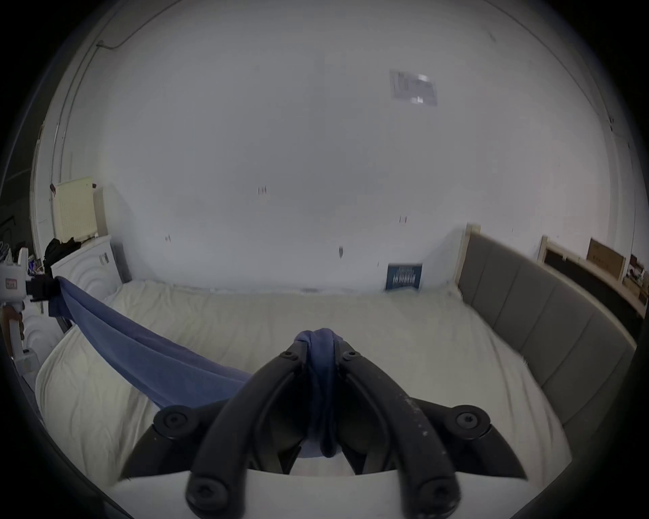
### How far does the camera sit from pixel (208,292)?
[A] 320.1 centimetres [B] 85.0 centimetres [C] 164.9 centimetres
[B]

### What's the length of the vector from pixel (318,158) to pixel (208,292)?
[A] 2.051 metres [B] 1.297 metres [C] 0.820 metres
[C]

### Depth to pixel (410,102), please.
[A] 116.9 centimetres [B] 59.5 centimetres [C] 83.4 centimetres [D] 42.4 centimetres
[B]

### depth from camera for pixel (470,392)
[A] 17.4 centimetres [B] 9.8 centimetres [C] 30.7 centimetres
[C]

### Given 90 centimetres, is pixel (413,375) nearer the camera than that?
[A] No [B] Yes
[B]

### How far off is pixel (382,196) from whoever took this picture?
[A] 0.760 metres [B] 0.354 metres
[A]

